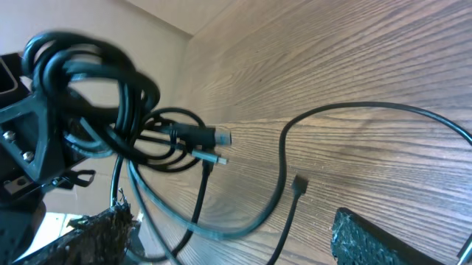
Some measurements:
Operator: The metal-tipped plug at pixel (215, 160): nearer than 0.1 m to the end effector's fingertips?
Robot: Yes.
